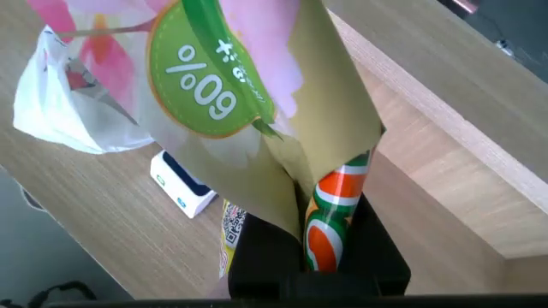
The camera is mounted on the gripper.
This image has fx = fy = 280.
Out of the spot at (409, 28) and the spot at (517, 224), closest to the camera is the spot at (409, 28).
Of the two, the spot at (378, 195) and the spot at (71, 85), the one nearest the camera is the spot at (71, 85).
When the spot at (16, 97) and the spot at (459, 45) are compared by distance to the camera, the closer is the spot at (459, 45).
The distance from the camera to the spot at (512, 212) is 17 inches.
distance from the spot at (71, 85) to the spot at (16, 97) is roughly 3 inches
